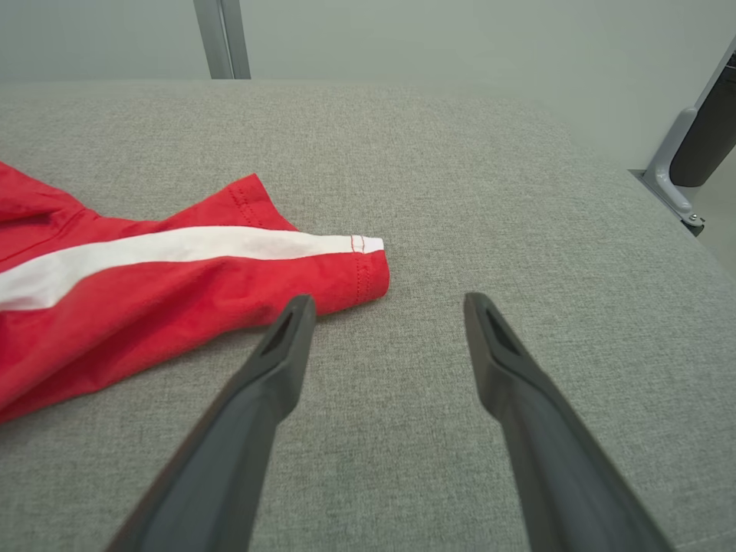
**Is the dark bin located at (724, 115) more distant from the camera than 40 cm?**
yes

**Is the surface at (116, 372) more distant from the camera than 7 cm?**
yes

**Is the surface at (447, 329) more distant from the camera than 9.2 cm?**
yes

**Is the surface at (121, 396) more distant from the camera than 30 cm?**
no

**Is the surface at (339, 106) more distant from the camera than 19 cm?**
yes

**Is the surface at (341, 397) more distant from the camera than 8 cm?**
yes

